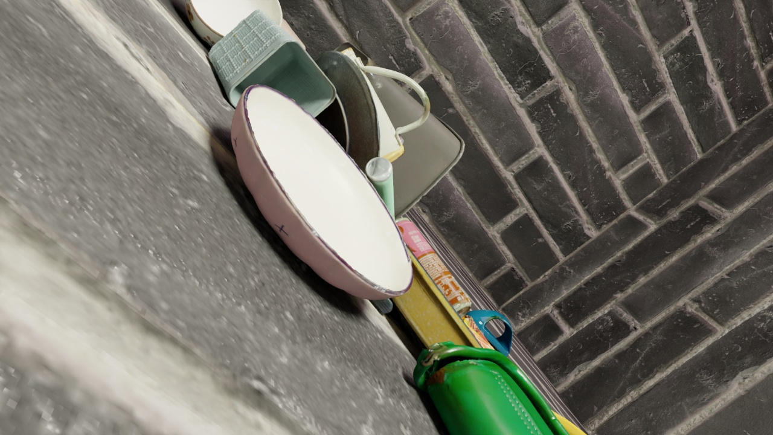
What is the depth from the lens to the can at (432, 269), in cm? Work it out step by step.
Opposite edges: (399, 218), (468, 312)
Actual size across the line of sight ~ 15.2 cm
Size in pixels = sqrt((468 - 399)**2 + (312 - 218)**2) = 117 px
Focal length ~ 550 px
Distance = focal length * actual size / size in pixels = 550 * 15.2 / 117 = 71.5 cm
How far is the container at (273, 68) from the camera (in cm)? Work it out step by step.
Opposite edges: (237, 24), (317, 116)
Actual size across the line of sight ~ 13.1 cm
Size in pixels = sqrt((317 - 237)**2 + (116 - 24)**2) = 122 px
Distance = focal length * actual size / size in pixels = 550 * 13.1 / 122 = 59.1 cm
